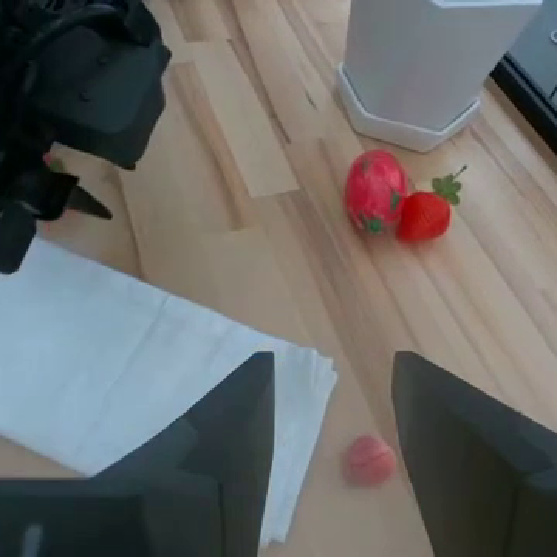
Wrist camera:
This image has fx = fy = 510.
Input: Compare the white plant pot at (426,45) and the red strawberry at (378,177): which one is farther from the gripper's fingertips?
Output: The white plant pot
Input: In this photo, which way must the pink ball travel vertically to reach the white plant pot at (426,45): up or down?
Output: Up
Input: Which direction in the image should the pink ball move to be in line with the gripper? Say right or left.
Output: Left
